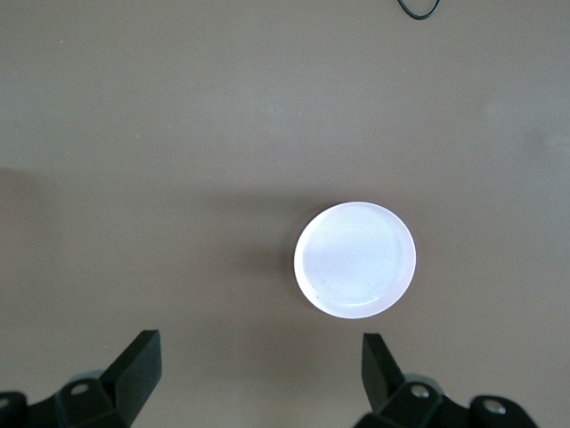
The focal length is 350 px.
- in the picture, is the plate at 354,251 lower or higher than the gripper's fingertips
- higher
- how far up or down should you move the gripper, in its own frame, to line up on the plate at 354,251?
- down: 4.0 centimetres
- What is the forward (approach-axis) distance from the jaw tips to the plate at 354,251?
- approximately 36.8 centimetres
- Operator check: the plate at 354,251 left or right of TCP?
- right
